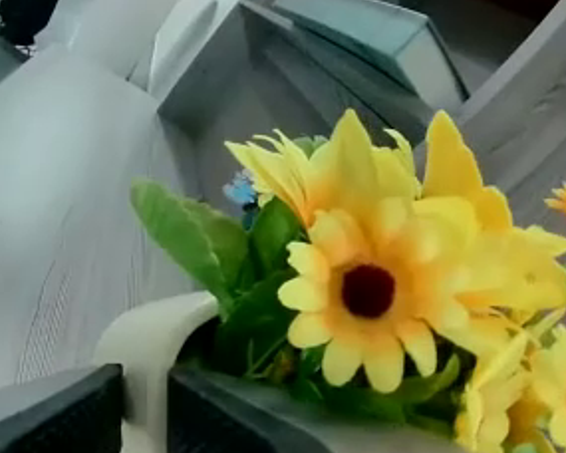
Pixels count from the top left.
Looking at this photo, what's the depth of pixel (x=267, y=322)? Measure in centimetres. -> 11 centimetres from the camera.
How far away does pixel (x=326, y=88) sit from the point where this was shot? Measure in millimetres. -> About 430 millimetres from the camera.
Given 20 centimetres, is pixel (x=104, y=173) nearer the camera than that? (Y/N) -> N
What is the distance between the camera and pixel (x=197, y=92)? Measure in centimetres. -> It's 63 centimetres away.
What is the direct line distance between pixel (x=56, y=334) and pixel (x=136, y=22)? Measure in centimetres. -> roughly 105 centimetres
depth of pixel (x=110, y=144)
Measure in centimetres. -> It's roughly 43 centimetres from the lens.
